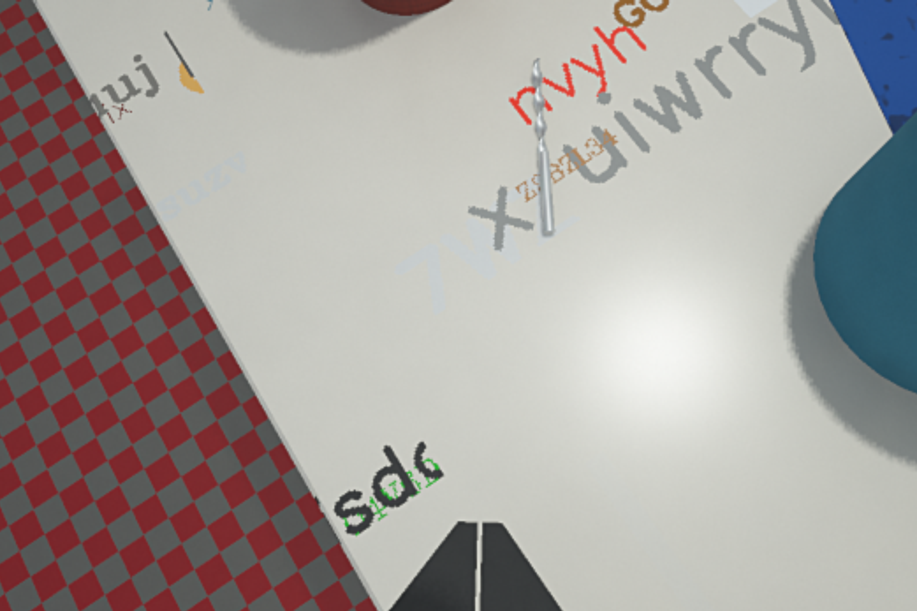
(1) Tell me which way, left or right, the TCP should go for the drill bit seen at column 542, row 154.
Solution: right
(2) Tell me which way, left or right, the TCP should go for the point at column 352, row 175.
Solution: left
(3) Tell me which way, left or right, the TCP should go for the point at column 731, row 397.
Solution: right
(4) Tell me which way, left or right, the TCP should go for the point at column 894, row 375.
Solution: right
(5) According to the camera on the gripper, do we move up or down to point at the drill bit seen at column 542, row 154?
Solution: up
(6) In the hand cam, gripper up or down to aim squarely at the point at column 352, row 175?
Solution: up
